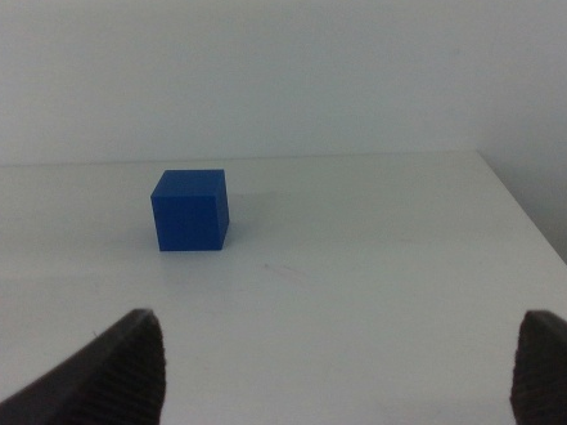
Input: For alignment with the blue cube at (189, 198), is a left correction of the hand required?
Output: Yes.
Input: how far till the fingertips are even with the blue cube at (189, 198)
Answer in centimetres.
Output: Estimated 32.3 centimetres.
